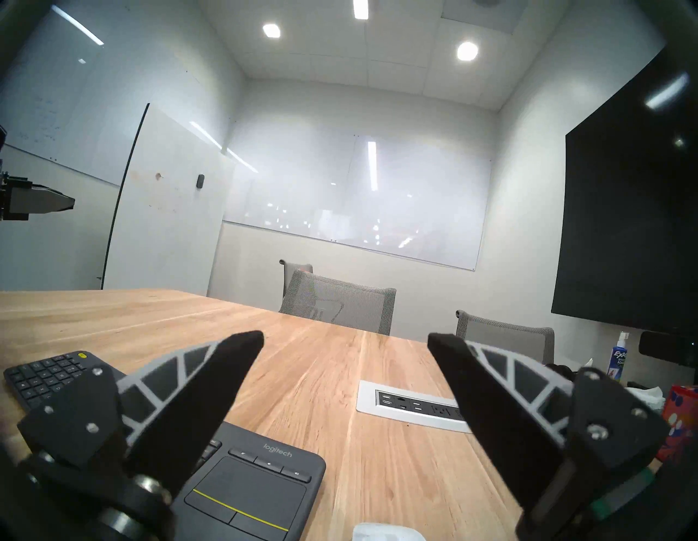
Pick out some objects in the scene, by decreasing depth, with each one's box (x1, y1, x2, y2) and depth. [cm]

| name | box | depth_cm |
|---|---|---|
| wall-mounted whiteboard | [224, 116, 491, 270] | 274.3 |
| gray mesh chair | [279, 259, 313, 296] | 181.3 |
| gray mesh chair | [279, 269, 396, 335] | 111.0 |
| gray mesh chair | [456, 310, 555, 364] | 100.4 |
| white power outlet panel | [356, 380, 472, 433] | 40.6 |

